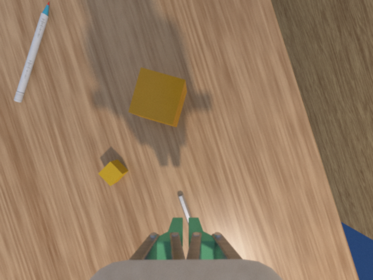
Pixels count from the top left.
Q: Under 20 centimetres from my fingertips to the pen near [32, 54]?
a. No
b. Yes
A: a.
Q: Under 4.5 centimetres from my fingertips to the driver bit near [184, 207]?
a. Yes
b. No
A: b.
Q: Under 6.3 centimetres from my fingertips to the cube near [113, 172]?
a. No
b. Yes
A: a.
